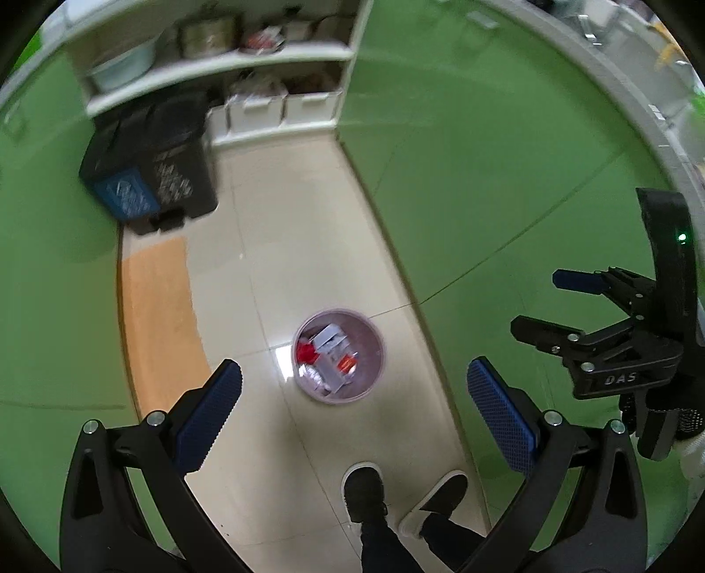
Point 537,279 is at a depth of 15 in.
The orange mat near 159,318 is at a depth of 27 in.
The small pale pink bin near 338,356 is at a depth of 28 in.
